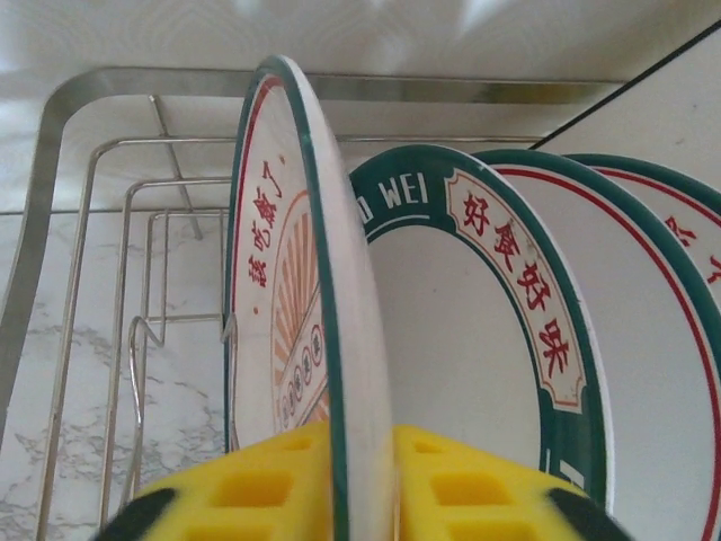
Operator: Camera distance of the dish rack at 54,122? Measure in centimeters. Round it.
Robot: 17 centimeters
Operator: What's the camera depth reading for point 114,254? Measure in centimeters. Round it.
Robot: 26 centimeters
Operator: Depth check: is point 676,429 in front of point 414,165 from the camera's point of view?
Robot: yes
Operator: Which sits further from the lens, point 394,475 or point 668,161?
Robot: point 668,161
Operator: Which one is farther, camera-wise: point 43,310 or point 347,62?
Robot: point 43,310
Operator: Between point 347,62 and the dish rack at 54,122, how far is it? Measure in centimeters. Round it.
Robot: 12 centimeters
